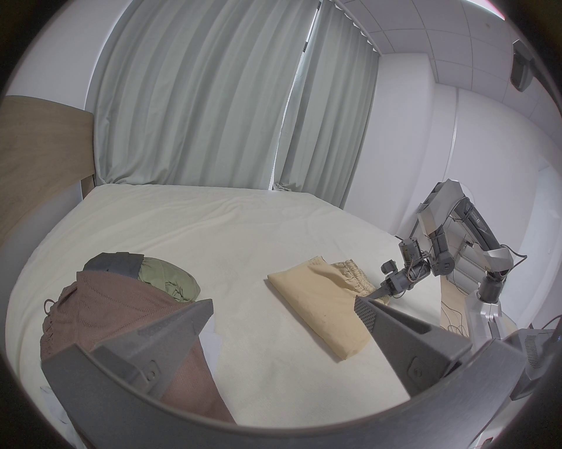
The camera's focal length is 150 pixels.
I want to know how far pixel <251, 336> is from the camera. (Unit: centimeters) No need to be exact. 23
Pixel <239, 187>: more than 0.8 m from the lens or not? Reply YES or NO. YES.
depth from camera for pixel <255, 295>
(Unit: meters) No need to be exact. 0.32
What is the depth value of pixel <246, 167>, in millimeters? 1241
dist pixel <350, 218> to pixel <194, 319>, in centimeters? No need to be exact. 128
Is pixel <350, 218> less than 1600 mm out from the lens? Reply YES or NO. YES.
